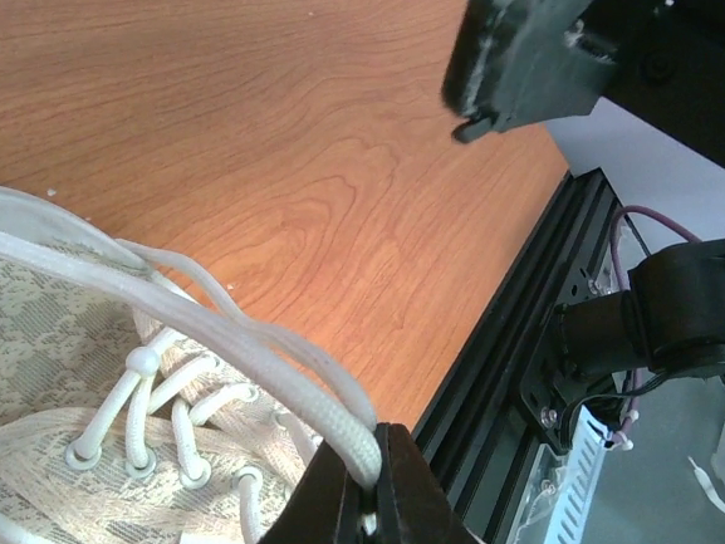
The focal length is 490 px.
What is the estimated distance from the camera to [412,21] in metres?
0.453

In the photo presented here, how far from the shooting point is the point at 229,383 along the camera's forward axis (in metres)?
0.162

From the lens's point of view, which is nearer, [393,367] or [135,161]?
[135,161]

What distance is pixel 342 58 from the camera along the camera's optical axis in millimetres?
364

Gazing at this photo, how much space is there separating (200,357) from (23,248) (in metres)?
0.060

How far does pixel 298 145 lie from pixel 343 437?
0.253 m

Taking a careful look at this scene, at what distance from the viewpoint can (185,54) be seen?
27.2cm

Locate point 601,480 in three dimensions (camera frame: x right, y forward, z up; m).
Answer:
(0.198, 0.401, -0.173)

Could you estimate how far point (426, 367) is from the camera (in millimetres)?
315

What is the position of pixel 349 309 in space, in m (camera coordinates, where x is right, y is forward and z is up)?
(-0.007, 0.289, -0.022)

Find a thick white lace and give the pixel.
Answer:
[226,339]

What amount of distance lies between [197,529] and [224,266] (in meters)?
0.130

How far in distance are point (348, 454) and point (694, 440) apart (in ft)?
2.074

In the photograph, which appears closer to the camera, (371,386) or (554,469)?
(371,386)

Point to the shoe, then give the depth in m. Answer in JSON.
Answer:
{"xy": [57, 475], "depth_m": 0.134}

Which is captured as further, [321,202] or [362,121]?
[362,121]

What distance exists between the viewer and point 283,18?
33.6 centimetres

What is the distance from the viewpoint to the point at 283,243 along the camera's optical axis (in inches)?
10.74

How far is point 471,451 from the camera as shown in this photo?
315 mm
